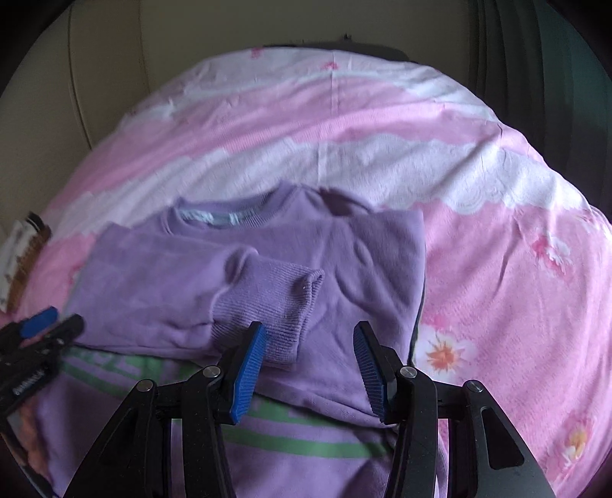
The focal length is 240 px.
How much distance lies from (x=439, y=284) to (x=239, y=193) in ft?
0.76

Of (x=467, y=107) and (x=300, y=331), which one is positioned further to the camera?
(x=467, y=107)

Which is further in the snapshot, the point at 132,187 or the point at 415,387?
the point at 132,187

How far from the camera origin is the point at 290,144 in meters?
0.27

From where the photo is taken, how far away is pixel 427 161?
0.779 feet

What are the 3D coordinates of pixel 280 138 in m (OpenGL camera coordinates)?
(-0.037, 0.162, -0.275)

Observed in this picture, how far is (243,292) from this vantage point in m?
0.14

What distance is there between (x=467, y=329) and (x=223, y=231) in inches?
9.07

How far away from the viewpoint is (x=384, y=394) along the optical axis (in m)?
0.07

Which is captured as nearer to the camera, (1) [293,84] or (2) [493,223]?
(2) [493,223]

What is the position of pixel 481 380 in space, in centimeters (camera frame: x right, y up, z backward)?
(12.3, -8.3, -11.9)

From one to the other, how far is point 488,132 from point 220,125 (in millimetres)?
494

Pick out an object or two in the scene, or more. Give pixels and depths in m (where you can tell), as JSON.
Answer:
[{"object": "dark green curtain", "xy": [536, 76]}, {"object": "whole bed", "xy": [497, 237], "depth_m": 0.180}]

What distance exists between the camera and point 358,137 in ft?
0.90

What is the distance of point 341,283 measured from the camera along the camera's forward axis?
0.17 meters

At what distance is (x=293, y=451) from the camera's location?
104mm

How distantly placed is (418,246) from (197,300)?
16.2 cm

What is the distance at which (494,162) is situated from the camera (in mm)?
223
